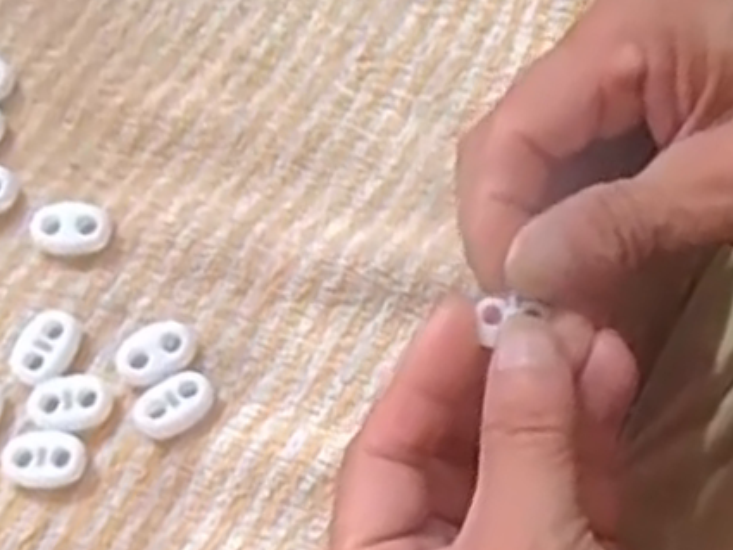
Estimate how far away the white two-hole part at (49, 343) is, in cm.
33.6
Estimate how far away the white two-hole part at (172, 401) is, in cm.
33.1
